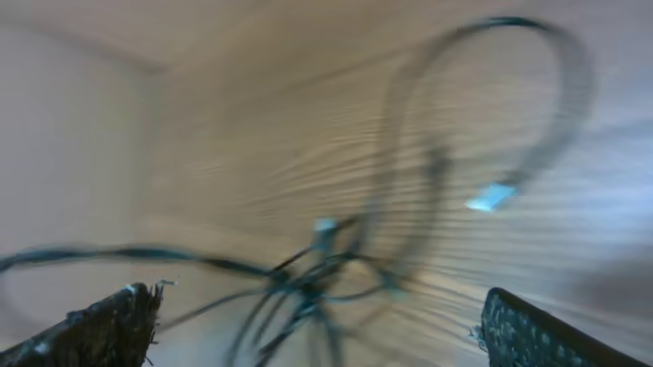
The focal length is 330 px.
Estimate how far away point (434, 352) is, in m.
0.269
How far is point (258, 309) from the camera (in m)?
0.453
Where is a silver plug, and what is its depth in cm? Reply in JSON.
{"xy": [495, 196], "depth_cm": 24.9}
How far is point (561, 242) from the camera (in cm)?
21.5
